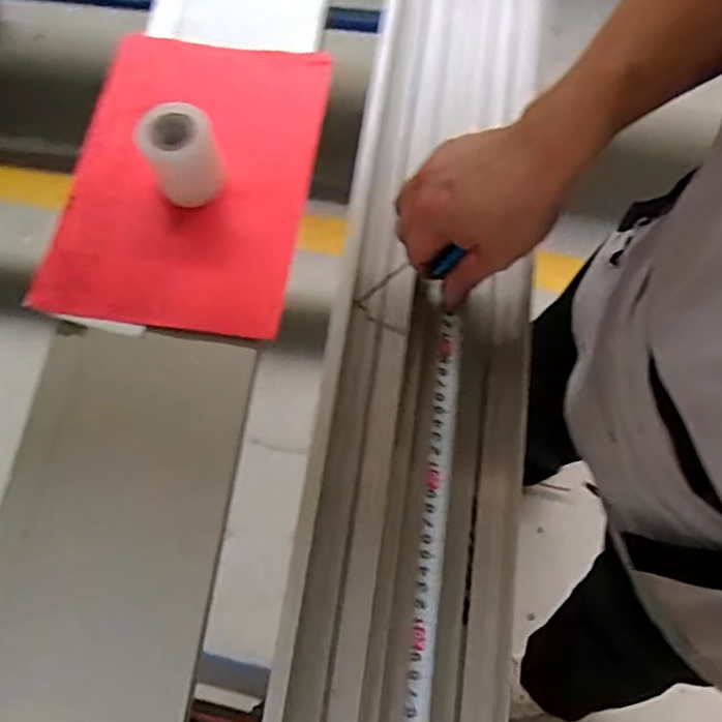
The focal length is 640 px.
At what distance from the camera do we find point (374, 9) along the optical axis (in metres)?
1.320

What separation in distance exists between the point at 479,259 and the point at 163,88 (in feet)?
1.176

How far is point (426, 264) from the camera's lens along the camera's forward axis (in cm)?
47.0

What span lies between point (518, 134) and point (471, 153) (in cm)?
3.3

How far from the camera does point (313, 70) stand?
60.6cm

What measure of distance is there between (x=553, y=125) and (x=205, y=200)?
295 mm

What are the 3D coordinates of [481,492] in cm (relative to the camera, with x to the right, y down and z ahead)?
(9.3, 10.2, 49.6)

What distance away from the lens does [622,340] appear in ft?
1.438

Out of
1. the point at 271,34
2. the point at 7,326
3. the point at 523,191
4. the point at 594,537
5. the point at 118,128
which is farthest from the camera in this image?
the point at 7,326

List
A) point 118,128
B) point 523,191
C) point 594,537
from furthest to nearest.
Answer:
point 594,537, point 118,128, point 523,191

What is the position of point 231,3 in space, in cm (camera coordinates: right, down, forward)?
(-20.2, -55.7, 99.7)

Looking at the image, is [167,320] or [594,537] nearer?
[167,320]

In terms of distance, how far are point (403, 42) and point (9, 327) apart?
1.359 metres

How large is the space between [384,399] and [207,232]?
0.213m

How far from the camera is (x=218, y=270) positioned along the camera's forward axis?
0.547 m

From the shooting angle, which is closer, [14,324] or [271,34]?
[271,34]

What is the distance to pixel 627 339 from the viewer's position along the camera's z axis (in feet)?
1.402

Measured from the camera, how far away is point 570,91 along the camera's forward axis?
405mm

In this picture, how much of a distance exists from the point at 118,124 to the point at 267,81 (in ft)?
0.472

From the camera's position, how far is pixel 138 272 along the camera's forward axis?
0.538 m

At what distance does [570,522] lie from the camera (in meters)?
1.335

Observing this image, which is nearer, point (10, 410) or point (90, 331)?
point (90, 331)

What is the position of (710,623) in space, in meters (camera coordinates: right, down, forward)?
(0.254, 0.191, 0.465)
